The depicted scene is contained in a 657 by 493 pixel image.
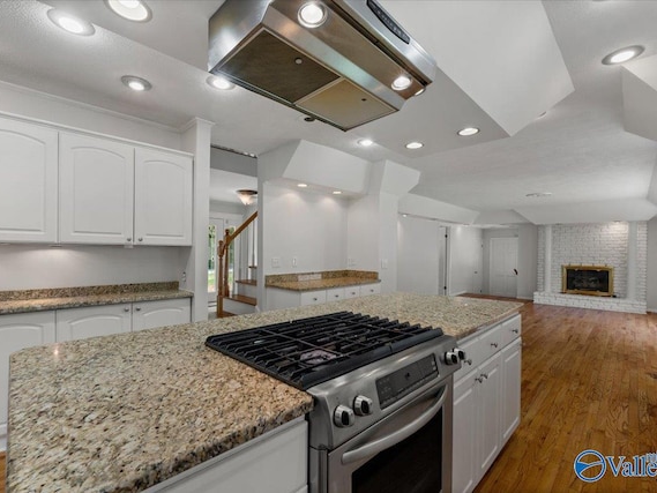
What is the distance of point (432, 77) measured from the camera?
1.18 meters

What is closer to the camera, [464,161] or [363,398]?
[363,398]

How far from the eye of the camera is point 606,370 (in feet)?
12.2

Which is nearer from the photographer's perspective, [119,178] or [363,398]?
[363,398]

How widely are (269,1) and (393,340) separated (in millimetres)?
1149

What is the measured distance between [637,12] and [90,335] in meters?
3.75

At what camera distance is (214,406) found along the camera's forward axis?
0.76m

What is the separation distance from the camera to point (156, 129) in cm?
296

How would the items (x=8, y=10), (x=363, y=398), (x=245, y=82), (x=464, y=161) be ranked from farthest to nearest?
(x=464, y=161) > (x=8, y=10) > (x=245, y=82) > (x=363, y=398)

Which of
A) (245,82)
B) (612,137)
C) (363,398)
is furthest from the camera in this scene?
(612,137)

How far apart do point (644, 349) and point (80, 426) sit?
20.8 feet

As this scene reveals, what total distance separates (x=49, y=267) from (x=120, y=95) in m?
1.46

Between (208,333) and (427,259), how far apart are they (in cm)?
685

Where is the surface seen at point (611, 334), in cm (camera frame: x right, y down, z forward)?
(468, 145, 532)

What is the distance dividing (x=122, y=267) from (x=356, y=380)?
9.07 ft

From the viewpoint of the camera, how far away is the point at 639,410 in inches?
109

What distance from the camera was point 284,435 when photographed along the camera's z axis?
765mm

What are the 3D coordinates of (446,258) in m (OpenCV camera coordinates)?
(3.22, 0.32, 8.76)

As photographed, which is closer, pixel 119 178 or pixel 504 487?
pixel 504 487

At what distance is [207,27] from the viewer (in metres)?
1.31

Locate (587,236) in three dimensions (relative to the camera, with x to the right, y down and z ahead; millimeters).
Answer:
(6464, -260, 8043)

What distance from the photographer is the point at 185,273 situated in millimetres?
3041

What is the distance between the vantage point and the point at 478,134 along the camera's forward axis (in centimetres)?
214
